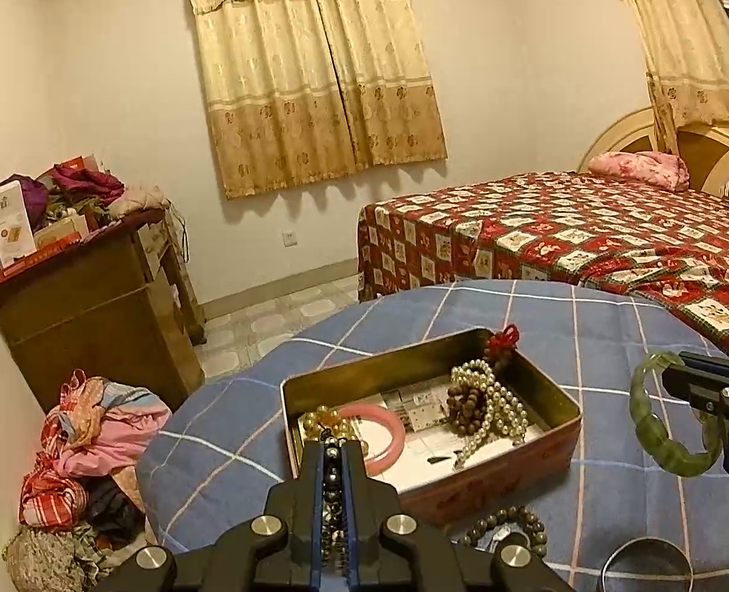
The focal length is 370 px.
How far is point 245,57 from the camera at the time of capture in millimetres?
1847

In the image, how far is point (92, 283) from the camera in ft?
3.026

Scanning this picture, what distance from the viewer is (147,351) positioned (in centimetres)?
105.4

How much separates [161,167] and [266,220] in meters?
0.753

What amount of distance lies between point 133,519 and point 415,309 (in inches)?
37.26

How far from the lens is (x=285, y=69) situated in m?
1.963

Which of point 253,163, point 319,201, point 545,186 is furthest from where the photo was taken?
point 319,201

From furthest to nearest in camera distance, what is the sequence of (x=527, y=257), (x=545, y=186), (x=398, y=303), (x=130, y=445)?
(x=545, y=186) > (x=130, y=445) > (x=527, y=257) > (x=398, y=303)

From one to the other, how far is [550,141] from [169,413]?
3.179 m

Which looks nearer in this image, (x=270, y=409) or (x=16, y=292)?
(x=270, y=409)

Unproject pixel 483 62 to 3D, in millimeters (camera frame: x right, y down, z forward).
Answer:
(976, -1899, 2455)

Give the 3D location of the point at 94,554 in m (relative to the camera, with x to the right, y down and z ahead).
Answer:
(-0.698, 0.645, 0.595)

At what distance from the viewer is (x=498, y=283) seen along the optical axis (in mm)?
536

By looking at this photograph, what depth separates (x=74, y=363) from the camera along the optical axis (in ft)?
3.121

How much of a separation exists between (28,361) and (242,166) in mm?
1583

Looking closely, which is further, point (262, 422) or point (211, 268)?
point (211, 268)

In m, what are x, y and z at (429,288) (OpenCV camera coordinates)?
(0.097, -0.013, 0.548)

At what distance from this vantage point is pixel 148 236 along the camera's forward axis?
3.835 feet

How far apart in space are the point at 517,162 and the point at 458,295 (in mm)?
2853

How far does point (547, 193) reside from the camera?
132.8cm

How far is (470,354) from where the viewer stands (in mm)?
357

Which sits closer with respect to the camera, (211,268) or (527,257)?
(527,257)

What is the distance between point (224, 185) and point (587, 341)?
210.1 cm
